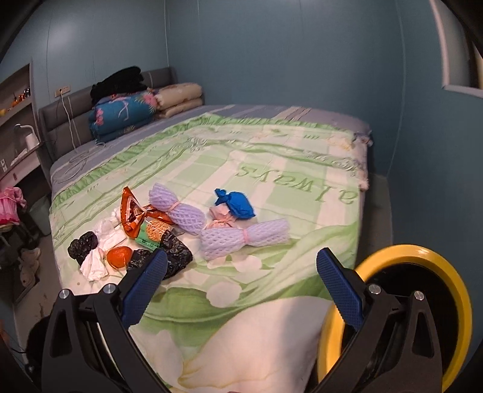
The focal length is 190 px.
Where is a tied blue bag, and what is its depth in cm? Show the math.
Location: (237, 202)
Endpoints: (214, 190), (255, 214)
Size in pixels = sqrt((255 - 214)^2 + (214 - 190)^2) = 48 px
Physical size: about 9.6 cm
Distance = focal length * physical size / size in pixels = 190 * 9.6 / 48 = 38.0 cm
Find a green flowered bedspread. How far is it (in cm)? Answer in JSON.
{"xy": [237, 322], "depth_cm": 20.8}
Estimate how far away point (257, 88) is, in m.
1.614
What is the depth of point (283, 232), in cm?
30.7
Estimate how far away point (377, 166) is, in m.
1.329
